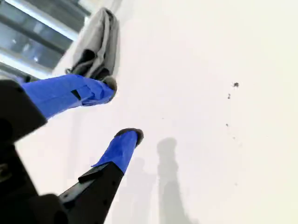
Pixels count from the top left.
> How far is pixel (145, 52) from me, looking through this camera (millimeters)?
289 mm
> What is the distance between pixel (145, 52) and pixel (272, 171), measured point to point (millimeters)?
223 mm
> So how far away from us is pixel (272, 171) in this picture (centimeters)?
10.9 cm
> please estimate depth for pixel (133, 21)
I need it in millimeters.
390 mm
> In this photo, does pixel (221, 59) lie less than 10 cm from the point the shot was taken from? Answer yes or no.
No
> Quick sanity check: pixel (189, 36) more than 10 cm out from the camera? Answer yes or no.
Yes
